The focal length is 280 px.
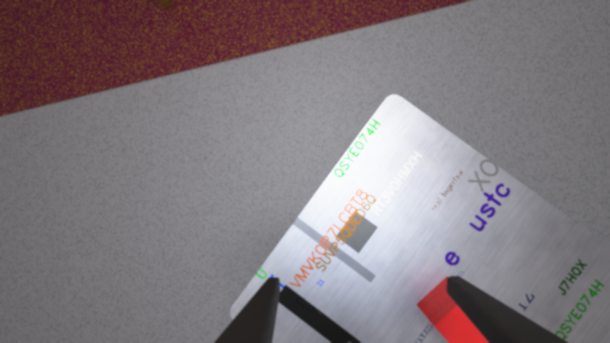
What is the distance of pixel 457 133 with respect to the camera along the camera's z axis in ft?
0.894

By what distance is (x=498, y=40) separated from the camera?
27.3cm

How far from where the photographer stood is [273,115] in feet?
0.913

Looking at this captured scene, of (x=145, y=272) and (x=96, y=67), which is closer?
(x=145, y=272)

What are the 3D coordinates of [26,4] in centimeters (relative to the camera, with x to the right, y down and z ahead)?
(-114.3, -68.6, 115.3)

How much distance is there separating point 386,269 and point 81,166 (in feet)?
1.047

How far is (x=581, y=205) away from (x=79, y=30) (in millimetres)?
1589

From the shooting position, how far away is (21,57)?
114.8 centimetres

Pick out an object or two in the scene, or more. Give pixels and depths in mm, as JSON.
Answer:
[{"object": "cube", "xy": [449, 316], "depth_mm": 228}]

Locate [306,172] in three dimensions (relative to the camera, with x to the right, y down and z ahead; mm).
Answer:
(1, 1, 276)

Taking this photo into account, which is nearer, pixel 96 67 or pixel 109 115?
pixel 109 115

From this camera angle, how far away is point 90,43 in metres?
1.141

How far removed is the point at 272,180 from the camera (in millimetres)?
277

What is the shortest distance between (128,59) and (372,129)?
1.231 metres

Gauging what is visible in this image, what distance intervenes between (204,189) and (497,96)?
299 millimetres

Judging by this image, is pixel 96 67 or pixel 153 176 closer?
pixel 153 176

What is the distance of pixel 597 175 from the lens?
26.8cm

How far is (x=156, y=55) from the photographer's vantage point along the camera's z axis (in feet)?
3.713
